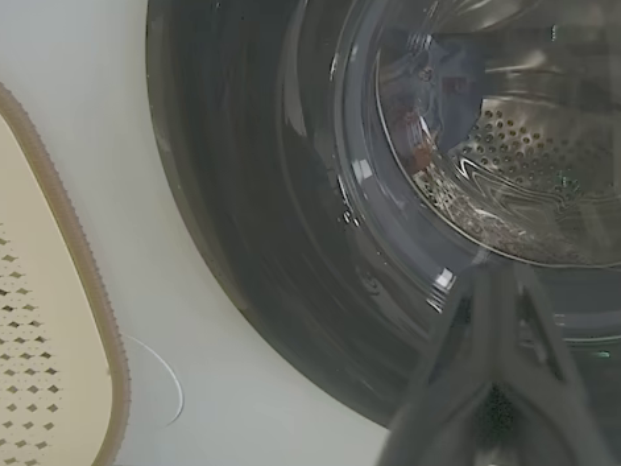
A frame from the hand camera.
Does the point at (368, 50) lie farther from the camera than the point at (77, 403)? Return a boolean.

False

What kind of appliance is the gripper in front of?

A front-loading washing machine

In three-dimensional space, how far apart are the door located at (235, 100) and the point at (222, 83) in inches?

Roughly 0.5 inches

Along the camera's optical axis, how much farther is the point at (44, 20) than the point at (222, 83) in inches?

Roughly 2.3 inches

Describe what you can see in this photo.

A white front-loading washing machine fills most of the view, with a dark round rim around its clear glass and a perforated metal drum visible inside. On the left is part of a cream-coloured object with a pattern of small diamond-shaped holes and a tan edge. A dark grey gripper reaches in from the bottom right.

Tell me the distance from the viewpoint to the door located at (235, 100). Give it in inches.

Roughly 14.9 inches

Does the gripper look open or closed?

Closed, or nearly so

